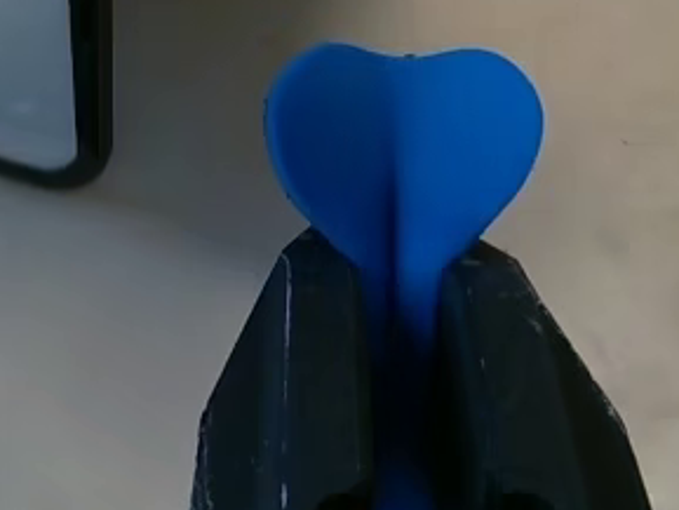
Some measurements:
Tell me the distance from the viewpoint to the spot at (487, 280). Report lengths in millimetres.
about 103 millimetres
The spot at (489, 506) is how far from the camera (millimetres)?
about 81 millimetres
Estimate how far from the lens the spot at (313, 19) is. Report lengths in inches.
about 6.0 inches
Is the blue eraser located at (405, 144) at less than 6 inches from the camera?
yes
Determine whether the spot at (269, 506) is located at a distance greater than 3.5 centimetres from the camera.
yes
